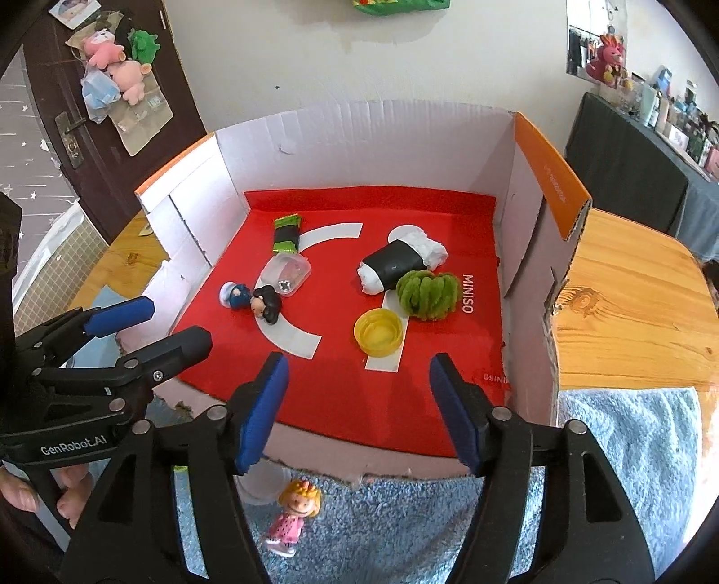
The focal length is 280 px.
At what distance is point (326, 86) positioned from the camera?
0.940m

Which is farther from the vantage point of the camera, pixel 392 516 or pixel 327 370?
pixel 327 370

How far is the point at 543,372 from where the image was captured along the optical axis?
4.10 inches

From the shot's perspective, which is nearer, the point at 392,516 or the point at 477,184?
the point at 392,516

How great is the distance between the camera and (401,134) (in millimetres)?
197

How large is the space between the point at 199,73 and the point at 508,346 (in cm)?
163.4

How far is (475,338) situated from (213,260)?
24.5 centimetres

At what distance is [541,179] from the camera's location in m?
0.115

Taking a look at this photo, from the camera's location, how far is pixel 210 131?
1227mm

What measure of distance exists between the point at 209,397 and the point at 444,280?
172 millimetres

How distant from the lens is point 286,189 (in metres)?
0.264

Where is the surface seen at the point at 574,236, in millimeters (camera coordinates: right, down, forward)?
(88, -20, 85)

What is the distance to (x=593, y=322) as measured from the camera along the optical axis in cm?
16.0

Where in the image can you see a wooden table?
(629,306)

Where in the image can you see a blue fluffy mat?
(629, 472)

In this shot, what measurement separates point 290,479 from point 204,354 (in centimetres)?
8.5

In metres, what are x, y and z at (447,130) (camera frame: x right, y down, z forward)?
(0.069, -0.120, 0.181)

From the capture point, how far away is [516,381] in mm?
132

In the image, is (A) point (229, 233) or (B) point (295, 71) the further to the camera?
(B) point (295, 71)
